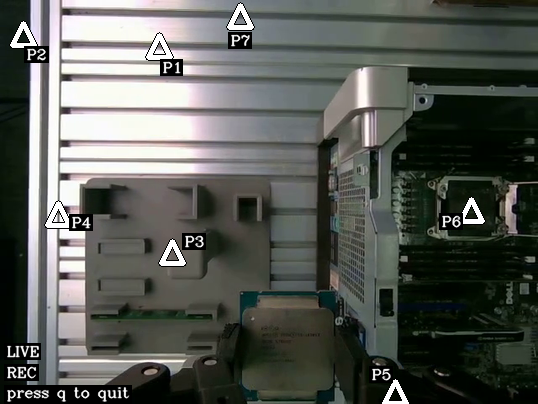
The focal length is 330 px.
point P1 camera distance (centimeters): 40
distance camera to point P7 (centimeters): 40
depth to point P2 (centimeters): 122
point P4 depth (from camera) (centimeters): 40
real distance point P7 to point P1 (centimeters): 11
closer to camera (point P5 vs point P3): point P5
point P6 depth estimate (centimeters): 39
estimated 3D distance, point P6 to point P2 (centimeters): 155
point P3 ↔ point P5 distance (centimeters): 20
